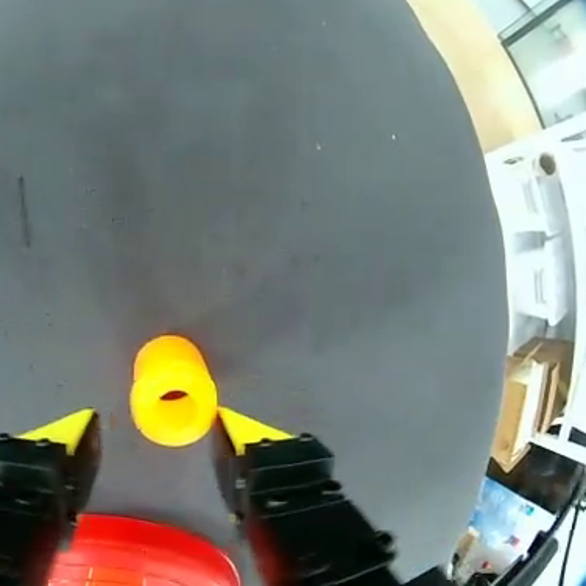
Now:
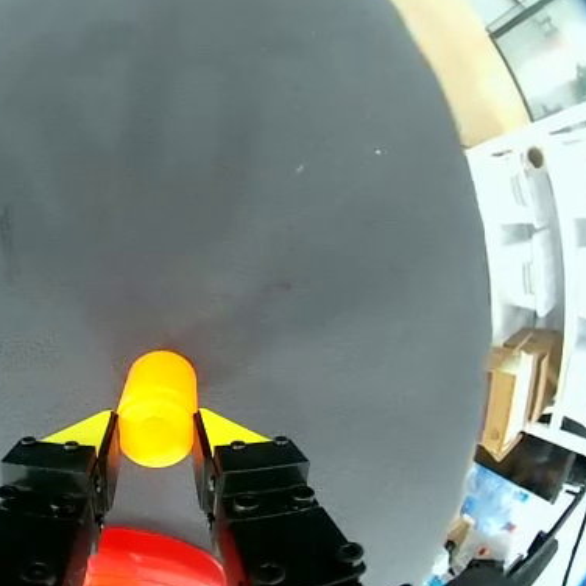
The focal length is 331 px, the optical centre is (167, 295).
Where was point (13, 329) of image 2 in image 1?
[23, 307]
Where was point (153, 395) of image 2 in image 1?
[163, 380]
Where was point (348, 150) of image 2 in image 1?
[364, 144]
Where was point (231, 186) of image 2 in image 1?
[248, 173]
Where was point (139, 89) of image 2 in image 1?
[160, 78]
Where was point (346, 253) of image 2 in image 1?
[361, 245]
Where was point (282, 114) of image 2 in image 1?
[300, 107]
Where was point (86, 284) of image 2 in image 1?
[100, 264]
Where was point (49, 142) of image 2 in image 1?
[69, 125]
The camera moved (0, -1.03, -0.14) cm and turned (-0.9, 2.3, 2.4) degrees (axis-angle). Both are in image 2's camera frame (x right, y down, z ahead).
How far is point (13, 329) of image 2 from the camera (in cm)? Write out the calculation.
In image 1: (23, 307)
Lens distortion: too large to triangulate
Depth by eye ≈ 15.2 cm
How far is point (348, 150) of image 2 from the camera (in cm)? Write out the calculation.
In image 1: (364, 144)
Lens distortion: too large to triangulate
Depth by eye ≈ 15.3 cm
